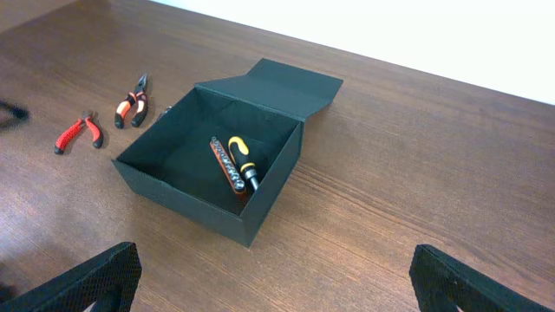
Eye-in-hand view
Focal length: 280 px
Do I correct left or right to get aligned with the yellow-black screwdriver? left
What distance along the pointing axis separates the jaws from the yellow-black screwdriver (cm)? approx. 34.3 centimeters
